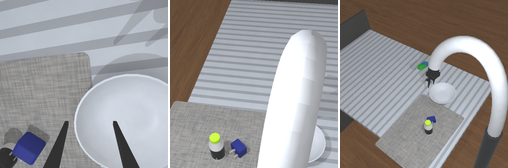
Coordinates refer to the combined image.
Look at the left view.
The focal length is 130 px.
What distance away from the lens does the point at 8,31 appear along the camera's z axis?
21.8cm

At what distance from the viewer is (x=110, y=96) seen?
21.0 centimetres

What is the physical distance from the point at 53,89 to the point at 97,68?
0.09 metres

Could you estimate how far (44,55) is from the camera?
0.22m

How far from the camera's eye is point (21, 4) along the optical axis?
0.666 ft

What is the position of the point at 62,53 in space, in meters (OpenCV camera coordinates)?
(-0.036, -0.051, 0.211)

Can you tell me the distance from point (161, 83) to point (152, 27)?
0.270 feet

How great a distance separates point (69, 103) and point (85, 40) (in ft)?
0.37

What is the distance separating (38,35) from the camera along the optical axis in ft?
0.69

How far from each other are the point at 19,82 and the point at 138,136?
9.19 inches

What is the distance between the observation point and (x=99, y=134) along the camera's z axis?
225mm

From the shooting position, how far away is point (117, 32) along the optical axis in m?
0.19

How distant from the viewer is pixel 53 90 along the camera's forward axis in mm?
230

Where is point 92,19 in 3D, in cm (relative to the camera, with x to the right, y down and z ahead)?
(1.2, -9.7, 19.1)

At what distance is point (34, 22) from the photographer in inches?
8.13

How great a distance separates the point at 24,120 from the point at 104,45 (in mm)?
210

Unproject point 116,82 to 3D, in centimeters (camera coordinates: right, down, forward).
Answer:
(4.7, -0.2, 18.5)
